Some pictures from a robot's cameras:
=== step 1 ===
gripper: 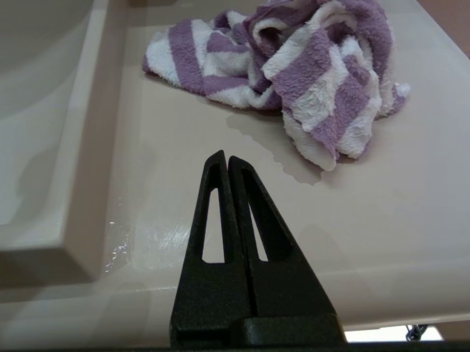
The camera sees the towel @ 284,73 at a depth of 0.239m.
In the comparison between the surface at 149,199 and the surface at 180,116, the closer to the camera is the surface at 149,199.
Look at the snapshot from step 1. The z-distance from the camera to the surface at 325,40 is 0.230m.
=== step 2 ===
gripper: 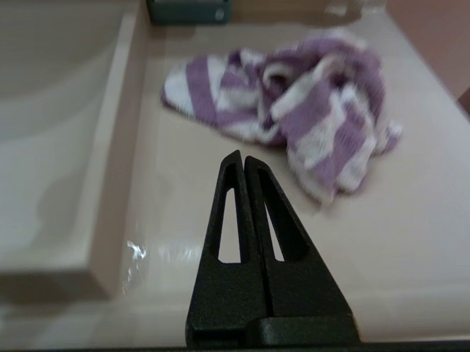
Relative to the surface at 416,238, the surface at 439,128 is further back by 0.075m.
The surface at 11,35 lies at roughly 0.377m from the camera.
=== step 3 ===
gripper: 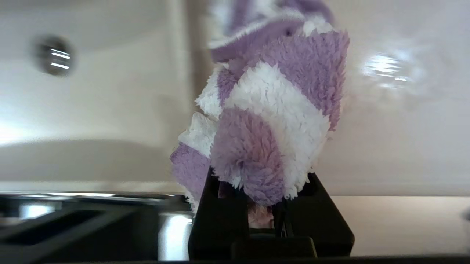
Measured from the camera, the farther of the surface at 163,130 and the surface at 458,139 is the surface at 163,130.
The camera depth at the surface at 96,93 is 0.437m.
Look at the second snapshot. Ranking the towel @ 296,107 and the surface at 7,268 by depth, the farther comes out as the towel @ 296,107.
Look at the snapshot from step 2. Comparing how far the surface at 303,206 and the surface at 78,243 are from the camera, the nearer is the surface at 78,243.
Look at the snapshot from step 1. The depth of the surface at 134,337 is 0.191m.
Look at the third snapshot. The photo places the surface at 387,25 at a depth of 0.272m.
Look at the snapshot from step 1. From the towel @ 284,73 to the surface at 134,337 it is 0.209m.
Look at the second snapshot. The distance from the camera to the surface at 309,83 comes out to 0.256m.
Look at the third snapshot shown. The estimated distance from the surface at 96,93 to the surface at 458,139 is 0.556m.
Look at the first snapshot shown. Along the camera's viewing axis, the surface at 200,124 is 0.285m out.
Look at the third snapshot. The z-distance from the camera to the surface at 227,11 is 0.285m.
